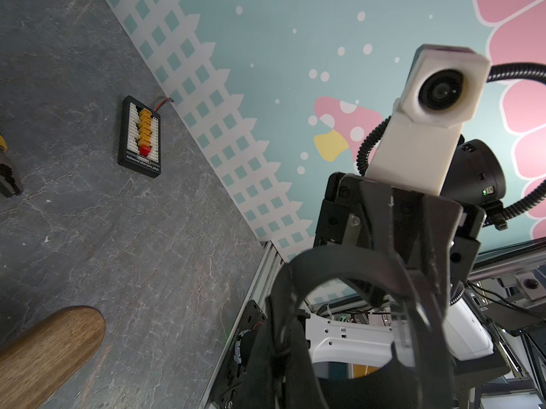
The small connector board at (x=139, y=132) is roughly 7.2 cm across.
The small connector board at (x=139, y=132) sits 43.7 cm from the camera.
